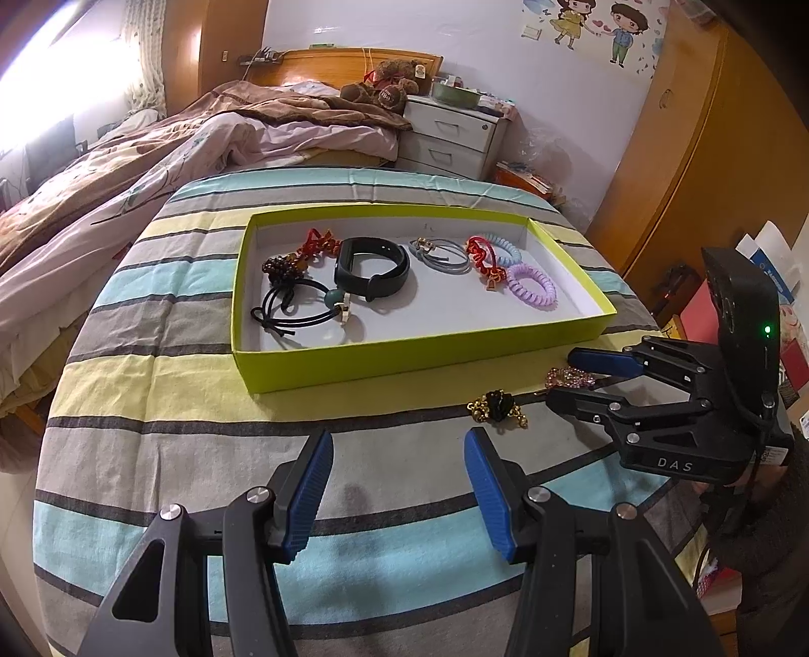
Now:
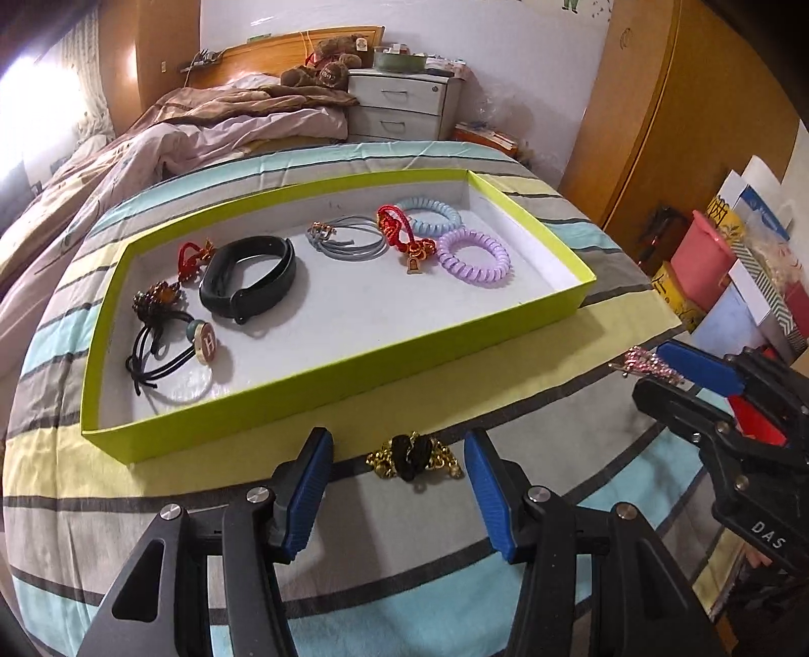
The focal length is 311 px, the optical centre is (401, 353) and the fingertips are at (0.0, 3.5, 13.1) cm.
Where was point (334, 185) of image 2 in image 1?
[430, 211]
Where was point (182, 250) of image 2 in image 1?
[310, 234]
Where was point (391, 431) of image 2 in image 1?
[481, 391]
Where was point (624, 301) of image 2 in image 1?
[634, 335]
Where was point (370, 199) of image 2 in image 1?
[454, 228]
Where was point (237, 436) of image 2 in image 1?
[365, 381]
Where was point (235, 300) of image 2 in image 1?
[372, 282]
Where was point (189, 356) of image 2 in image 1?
[335, 315]
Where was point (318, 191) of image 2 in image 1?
[417, 213]
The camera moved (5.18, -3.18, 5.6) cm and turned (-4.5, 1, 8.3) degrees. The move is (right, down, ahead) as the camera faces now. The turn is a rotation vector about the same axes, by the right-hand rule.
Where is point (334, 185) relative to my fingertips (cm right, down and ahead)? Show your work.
Match in image 1: (430, 211)
Lens distortion: too large to triangulate
Depth by eye ≈ 20.0 cm
Right of the camera ≈ -4.9 cm
Down from the camera ≈ -12.3 cm
Offset = (right, down, depth) - fingertips = (-4.9, -12.3, 20.0) - (0.0, 3.5, 13.1) = (-4.9, -15.8, 6.9) cm
Between the fingers? no
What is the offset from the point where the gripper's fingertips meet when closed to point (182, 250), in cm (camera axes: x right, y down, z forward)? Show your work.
Match in image 1: (310, 234)
Lens distortion: too large to triangulate
Depth by eye ≈ 15.4 cm
Right of the camera ≈ -13.9 cm
Down from the camera ≈ -6.5 cm
Offset = (right, down, depth) - fingertips = (-13.9, -6.5, 15.4) - (0.0, 3.5, 13.1) = (-13.9, -10.0, 2.3) cm
Between the fingers? no
